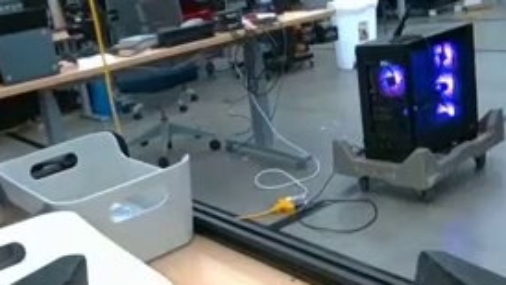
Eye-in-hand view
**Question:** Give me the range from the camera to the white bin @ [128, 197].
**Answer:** 1.7 feet

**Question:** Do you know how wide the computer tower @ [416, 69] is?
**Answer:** 1.8 feet

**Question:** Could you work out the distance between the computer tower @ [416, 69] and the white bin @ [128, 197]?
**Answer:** 7.3 feet

